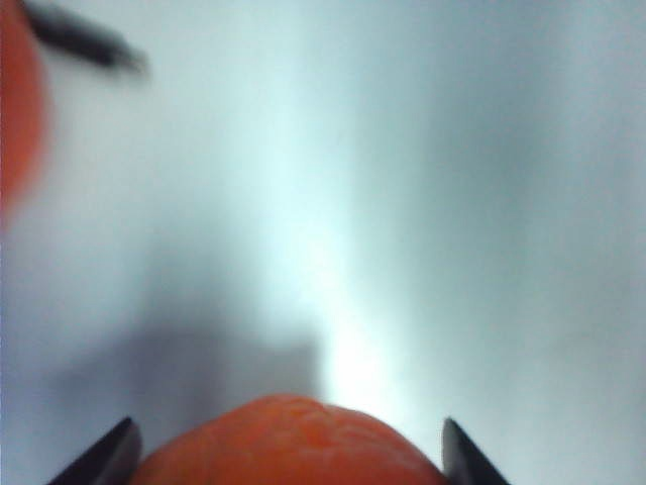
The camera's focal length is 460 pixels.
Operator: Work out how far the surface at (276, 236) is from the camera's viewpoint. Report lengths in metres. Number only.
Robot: 0.140
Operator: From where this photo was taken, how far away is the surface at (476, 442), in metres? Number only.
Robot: 0.163
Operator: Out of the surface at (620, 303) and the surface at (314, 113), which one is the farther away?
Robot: surface at (620, 303)
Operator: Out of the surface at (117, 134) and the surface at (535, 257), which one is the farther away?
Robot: surface at (535, 257)
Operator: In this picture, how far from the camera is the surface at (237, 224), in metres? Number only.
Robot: 0.137
